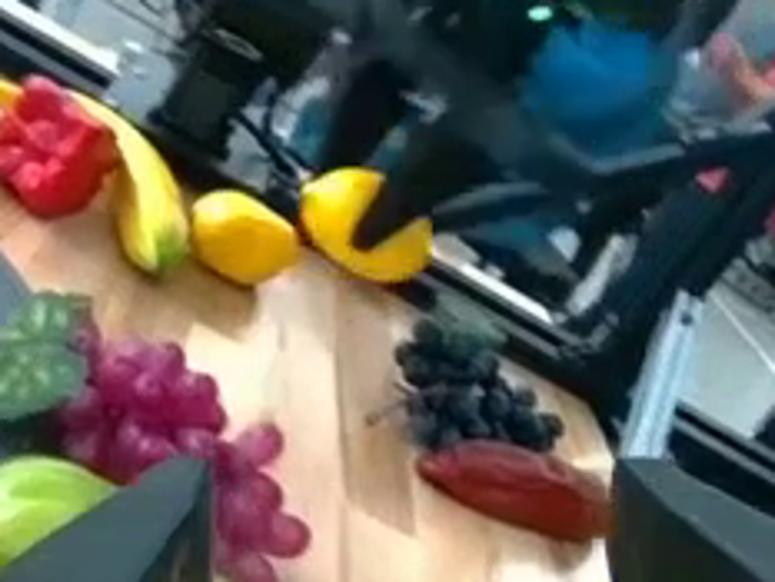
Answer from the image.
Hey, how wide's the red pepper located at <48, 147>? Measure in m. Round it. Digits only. 0.06
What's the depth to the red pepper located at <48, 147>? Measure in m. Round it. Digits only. 0.57
